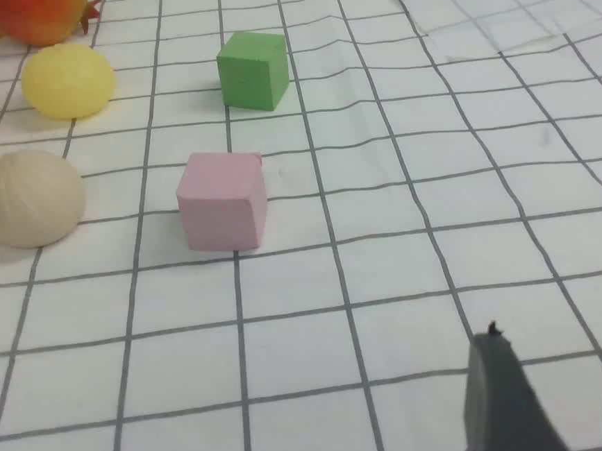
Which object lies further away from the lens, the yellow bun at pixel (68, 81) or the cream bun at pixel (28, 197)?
yellow bun
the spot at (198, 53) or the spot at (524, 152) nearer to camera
spot at (524, 152)
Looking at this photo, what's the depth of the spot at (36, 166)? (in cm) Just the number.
30.2
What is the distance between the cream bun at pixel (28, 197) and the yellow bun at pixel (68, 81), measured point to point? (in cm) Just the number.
11.1
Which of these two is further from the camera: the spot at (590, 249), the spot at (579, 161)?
spot at (579, 161)
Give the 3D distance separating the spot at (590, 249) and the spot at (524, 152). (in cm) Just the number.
7.7
